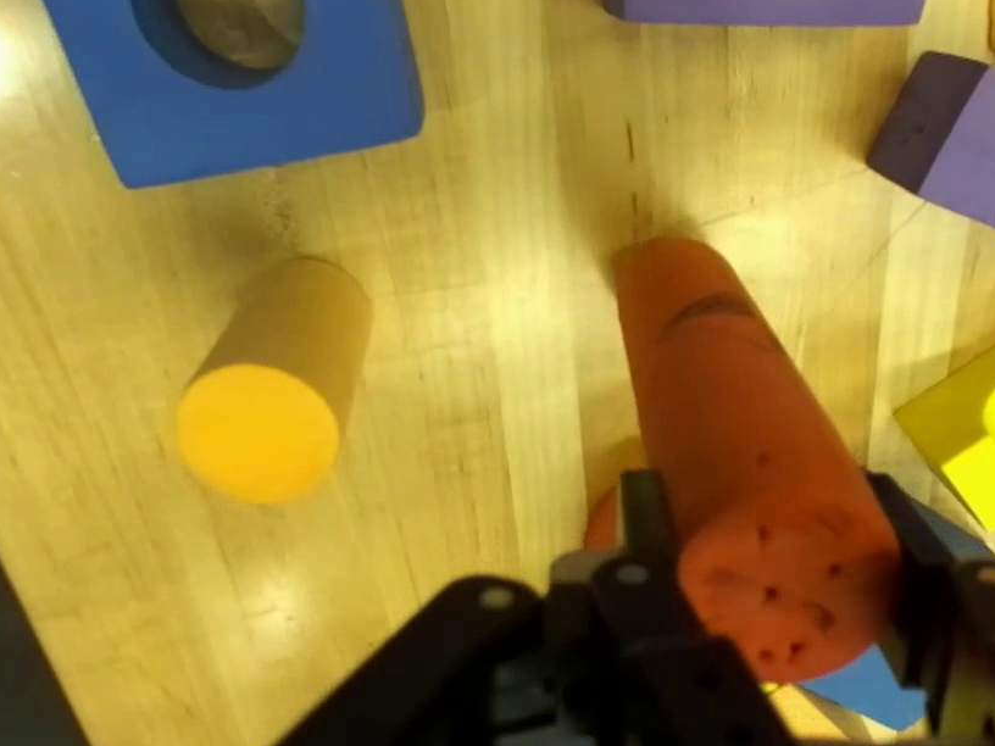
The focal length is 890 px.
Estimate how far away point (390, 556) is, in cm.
32.5
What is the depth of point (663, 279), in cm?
22.5
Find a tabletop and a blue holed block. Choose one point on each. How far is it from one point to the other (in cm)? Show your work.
Tabletop: pixel (478, 362), depth ≈ 29.2 cm
Blue holed block: pixel (332, 82), depth ≈ 21.2 cm
Difference across the image ≈ 6.4 cm
Depth difference = 29.2 − 21.2 = 8.0 cm
Distance = √(difference across the image² + depth difference²) = √(6.4² + 8.0²) = 10.2 cm
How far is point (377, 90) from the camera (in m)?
0.214
